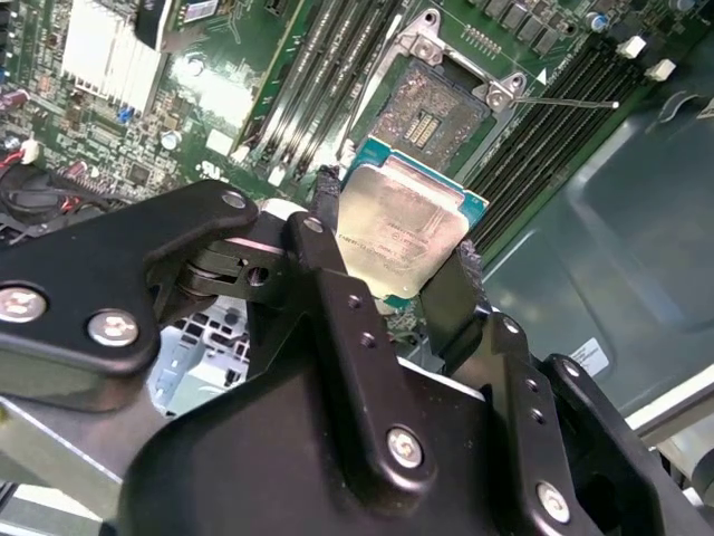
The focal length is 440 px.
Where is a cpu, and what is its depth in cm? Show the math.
Position in the image: (407, 229)
Edges: (339, 195), (447, 257)
Apparent size = √((447 - 339)² + (257 - 195)²) = 125 px
True size ≈ 4.2 cm
Distance = focal length × true size / apparent size = 440 × 4.2 / 125 = 14.8 cm
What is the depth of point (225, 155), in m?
0.262
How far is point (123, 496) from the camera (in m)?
0.052
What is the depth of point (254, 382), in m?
0.070
